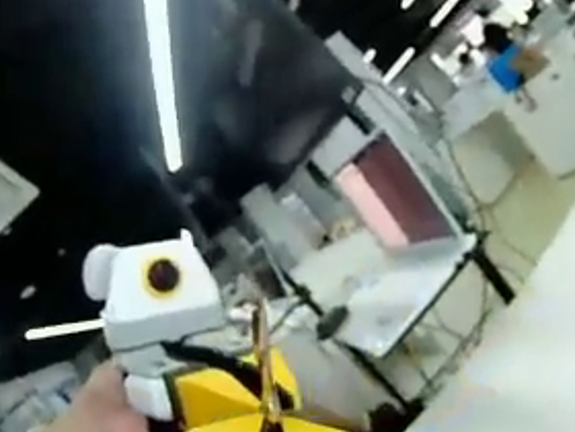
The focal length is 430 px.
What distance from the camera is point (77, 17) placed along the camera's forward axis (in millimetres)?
2232

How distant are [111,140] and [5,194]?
4.132ft

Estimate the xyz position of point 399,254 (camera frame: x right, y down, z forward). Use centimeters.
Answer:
(24.9, 8.4, 94.2)

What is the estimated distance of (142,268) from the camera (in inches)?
10.34

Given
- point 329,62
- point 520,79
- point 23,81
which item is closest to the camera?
point 329,62

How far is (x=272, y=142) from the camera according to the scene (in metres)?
0.928

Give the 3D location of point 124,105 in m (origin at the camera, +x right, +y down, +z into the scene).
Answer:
(-1.365, -0.927, 3.387)

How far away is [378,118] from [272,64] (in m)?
0.203

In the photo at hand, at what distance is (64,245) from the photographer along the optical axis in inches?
179.83

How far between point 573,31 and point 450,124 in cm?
148.2

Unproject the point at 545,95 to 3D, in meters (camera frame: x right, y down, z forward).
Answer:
(1.708, -0.787, 2.427)

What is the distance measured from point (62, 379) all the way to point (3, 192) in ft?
12.264

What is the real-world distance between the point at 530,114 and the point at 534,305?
8.390ft

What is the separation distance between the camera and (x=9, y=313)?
184.20 inches

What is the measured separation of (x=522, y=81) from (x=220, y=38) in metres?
2.664

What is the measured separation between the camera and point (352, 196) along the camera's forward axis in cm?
98.1

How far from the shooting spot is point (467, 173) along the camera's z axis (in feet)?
11.826

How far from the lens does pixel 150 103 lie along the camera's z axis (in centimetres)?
364.6

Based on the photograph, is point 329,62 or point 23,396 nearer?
point 329,62

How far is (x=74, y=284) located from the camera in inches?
200.82

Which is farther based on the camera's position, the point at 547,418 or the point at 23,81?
the point at 23,81

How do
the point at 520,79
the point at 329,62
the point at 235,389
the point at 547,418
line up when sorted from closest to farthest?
the point at 235,389
the point at 547,418
the point at 329,62
the point at 520,79

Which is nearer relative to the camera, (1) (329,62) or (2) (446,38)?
(1) (329,62)
